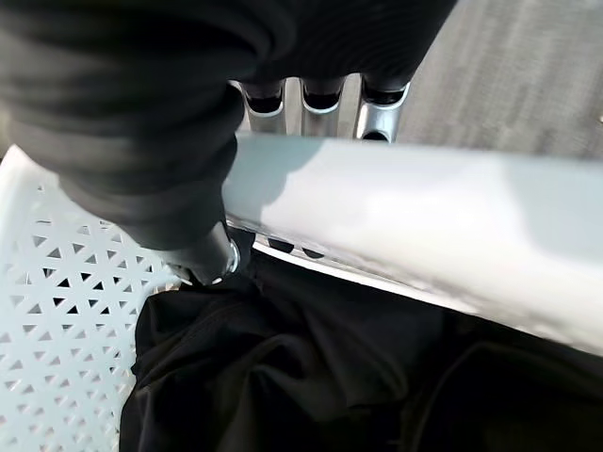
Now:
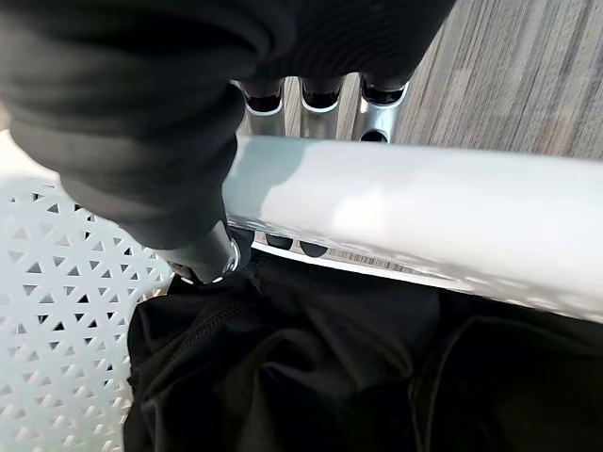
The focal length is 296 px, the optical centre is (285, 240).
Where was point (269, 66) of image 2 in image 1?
on the gripper
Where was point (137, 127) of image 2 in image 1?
on the gripper
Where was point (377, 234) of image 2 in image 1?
moved
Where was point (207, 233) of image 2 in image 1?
on the gripper
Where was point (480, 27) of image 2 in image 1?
out of view
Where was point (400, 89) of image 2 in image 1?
on the gripper
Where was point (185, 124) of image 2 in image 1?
on the gripper
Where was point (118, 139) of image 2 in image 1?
on the gripper
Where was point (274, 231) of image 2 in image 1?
moved
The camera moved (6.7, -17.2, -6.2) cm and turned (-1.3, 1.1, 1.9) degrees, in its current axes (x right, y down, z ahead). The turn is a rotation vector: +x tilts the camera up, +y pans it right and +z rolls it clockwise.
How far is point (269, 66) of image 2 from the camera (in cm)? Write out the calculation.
Same point in image 1: it moves with the camera, so can't triangulate
Depth by eye: about 7.0 cm
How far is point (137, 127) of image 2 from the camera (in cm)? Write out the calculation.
Same point in image 1: it moves with the camera, so can't triangulate
Depth by eye: about 4.5 cm
